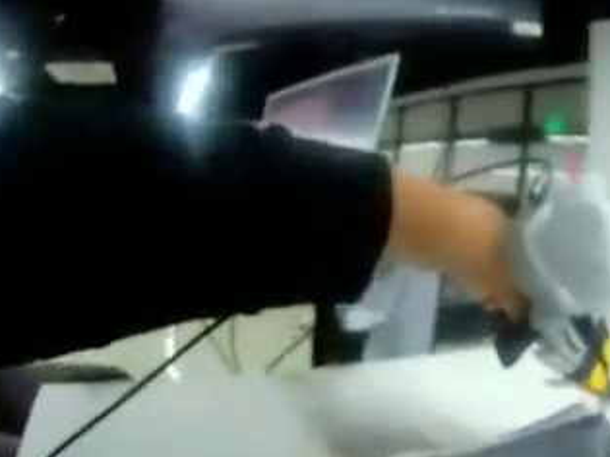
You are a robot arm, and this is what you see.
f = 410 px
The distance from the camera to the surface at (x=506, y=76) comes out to 12 ft.
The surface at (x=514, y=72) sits 12 ft from the camera.
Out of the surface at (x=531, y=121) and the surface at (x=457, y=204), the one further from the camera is the surface at (x=531, y=121).
